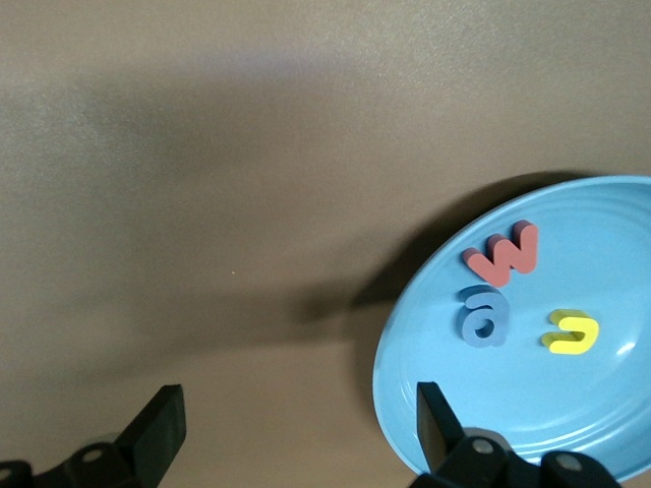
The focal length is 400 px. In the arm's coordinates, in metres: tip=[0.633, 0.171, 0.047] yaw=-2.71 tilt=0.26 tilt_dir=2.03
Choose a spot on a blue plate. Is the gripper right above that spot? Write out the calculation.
Blue plate: at (584, 402)
Where the gripper would land: (305, 323)
Offset right in the picture ≈ 0.164 m
Offset up in the picture ≈ -0.058 m
Picture right, in the arm's axes = (cos(yaw), sin(yaw)) = (cos(-2.71), sin(-2.71)) = (-0.908, -0.418)
Picture up, in the arm's axes = (-sin(yaw), cos(yaw)) = (0.418, -0.908)
Move = offset right · picture right + offset up · picture up = 0.164 · (-0.908, -0.418) + (-0.058) · (0.418, -0.908) = (-0.173, -0.016) m
New position = tip + move = (0.633, 0.171) + (-0.173, -0.016) = (0.460, 0.155) m
Distance to move = √((-0.173)² + (-0.016)²) = 0.174 m
Lined up (within 0.02 m)? 0.174 ≥ 0.02, so no
